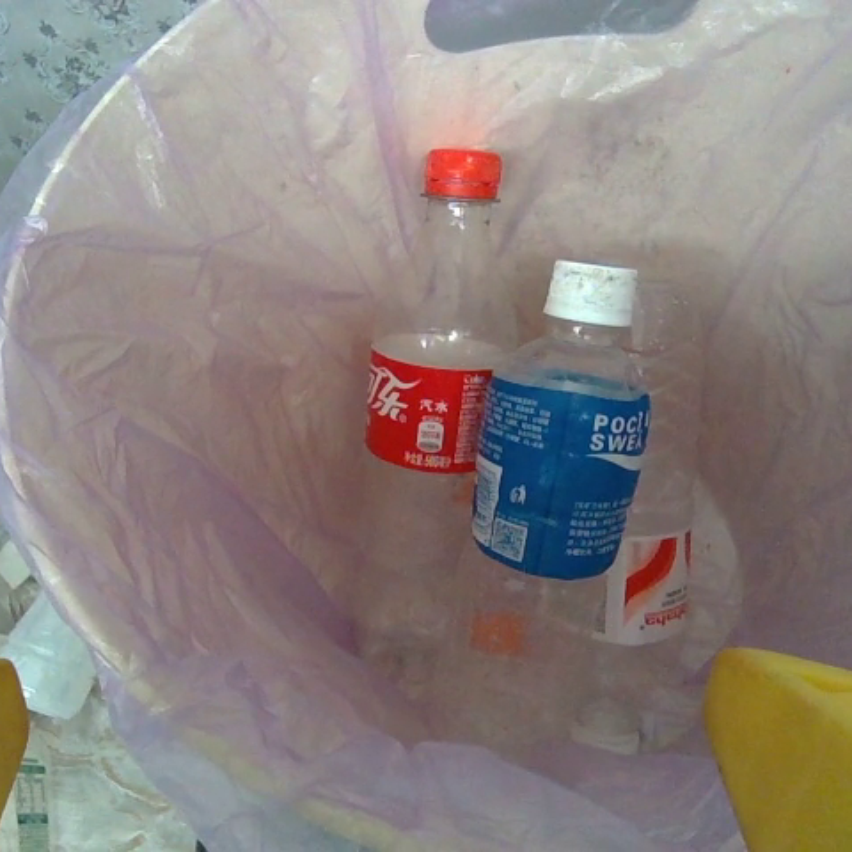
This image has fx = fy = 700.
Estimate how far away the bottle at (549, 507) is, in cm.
25.8
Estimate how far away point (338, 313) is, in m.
0.299
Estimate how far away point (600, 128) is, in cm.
27.0
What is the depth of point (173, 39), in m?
0.205
